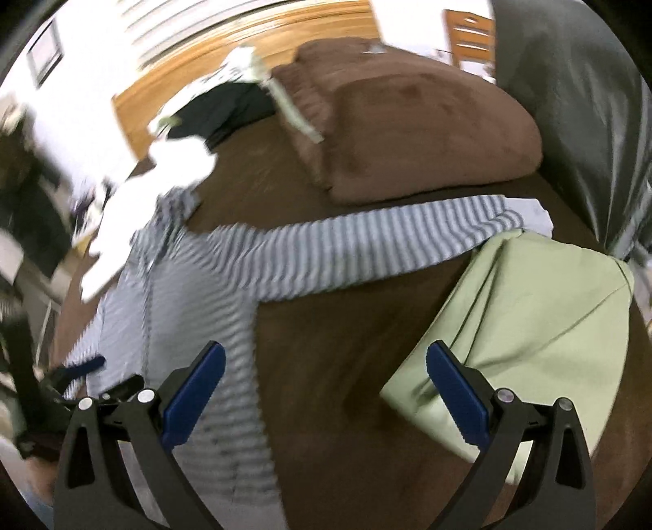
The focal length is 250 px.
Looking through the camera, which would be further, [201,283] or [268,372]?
[201,283]

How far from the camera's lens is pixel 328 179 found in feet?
1.338

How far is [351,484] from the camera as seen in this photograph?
0.631 feet

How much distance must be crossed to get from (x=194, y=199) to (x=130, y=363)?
1.358 ft

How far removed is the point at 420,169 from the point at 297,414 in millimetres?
396

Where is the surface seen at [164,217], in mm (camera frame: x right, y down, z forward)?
(-374, -125, 489)

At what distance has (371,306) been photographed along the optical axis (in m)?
0.320

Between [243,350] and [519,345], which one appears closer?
[519,345]

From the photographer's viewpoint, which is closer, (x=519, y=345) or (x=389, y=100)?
(x=519, y=345)

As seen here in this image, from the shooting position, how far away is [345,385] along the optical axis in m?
0.266

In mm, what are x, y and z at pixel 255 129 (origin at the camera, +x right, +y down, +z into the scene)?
(-259, -524, 803)

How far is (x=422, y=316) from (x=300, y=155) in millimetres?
405

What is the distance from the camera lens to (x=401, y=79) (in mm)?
342

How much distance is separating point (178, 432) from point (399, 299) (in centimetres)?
29.5

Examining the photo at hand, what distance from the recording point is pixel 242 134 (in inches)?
31.71

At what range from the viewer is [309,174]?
1.798ft

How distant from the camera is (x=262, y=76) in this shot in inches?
33.73

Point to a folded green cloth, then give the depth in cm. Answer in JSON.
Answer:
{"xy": [526, 322], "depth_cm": 17.7}
